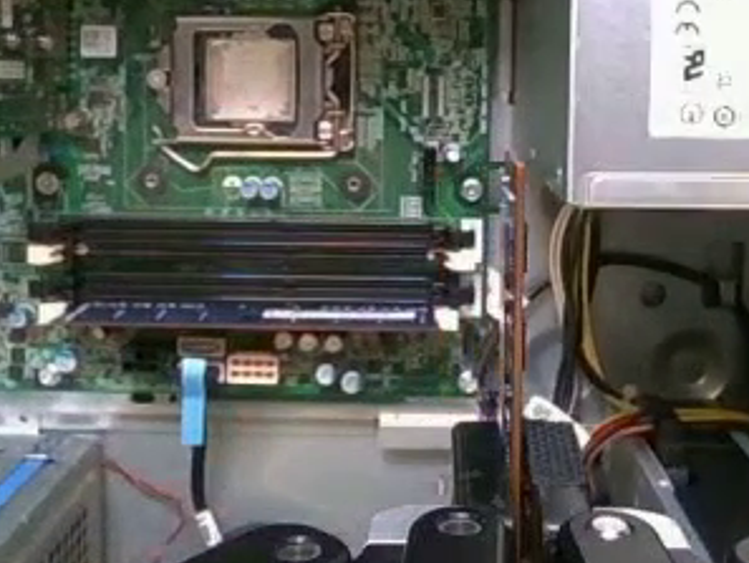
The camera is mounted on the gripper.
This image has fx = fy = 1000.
1. For someone being photographed and looking back at this camera, is the CPU socket on their right or left?
right
2. Should someone behind the camera, looking the same way, grab the CPU socket with their right or left hand to avoid reaching across their body?
left
